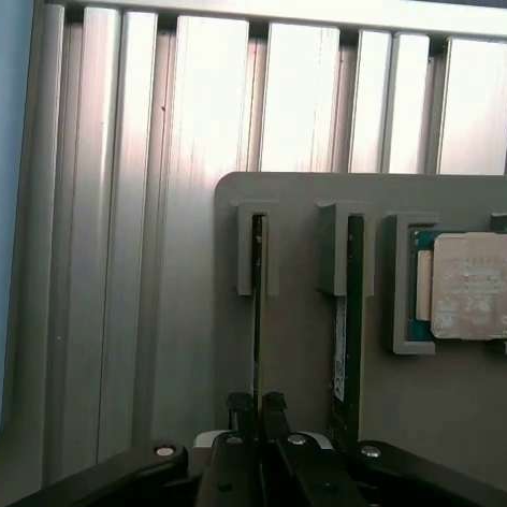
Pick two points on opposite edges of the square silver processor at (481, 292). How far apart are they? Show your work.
True size ≈ 4.4 cm
Edge pixels: (479, 339), (485, 232)
Size in the image = √((485 - 479)² + (339 - 232)²) = 107 px
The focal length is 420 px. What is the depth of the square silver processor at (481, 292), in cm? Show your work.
Distance from the camera = focal length × true size / size in the image = 420 × 4.4 / 107 = 17.3 cm
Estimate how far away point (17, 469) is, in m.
0.190
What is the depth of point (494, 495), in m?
0.081
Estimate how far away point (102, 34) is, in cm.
18.2
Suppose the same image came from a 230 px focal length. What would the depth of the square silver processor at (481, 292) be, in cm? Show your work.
Distance from the camera = focal length × true size / size in the image = 230 × 4.4 / 107 = 9.5 cm
